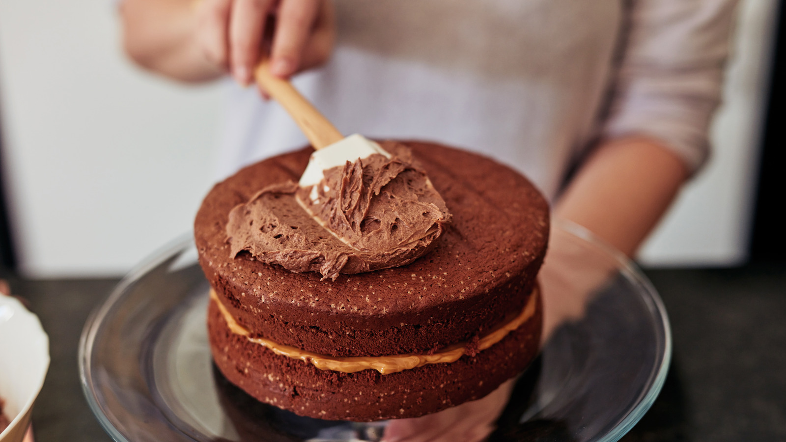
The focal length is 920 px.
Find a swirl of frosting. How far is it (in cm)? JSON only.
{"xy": [344, 218], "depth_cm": 49.6}
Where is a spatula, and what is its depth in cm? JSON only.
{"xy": [316, 129], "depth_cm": 57.5}
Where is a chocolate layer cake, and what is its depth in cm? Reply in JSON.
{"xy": [383, 309], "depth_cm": 47.4}
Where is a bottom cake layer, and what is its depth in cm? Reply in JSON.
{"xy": [368, 383], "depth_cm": 50.7}
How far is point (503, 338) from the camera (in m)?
0.533
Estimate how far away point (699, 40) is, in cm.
79.9
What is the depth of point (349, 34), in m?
0.767
